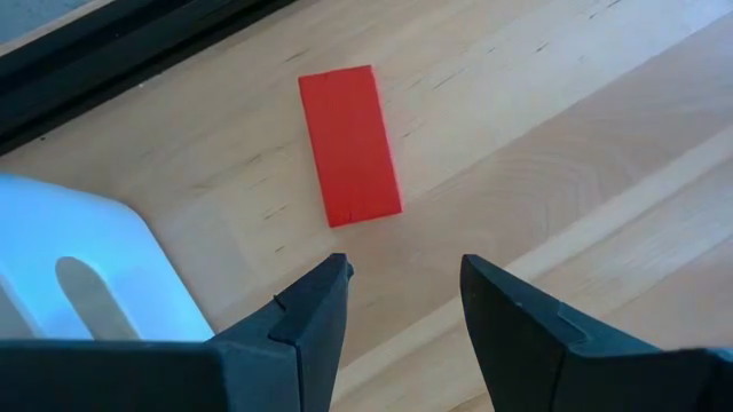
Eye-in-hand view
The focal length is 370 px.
I'm curious how wide the flat red block at x=348, y=144 is. -> 3.0 cm
From end to end, how long is the flat red block at x=348, y=144? -> 6.1 cm
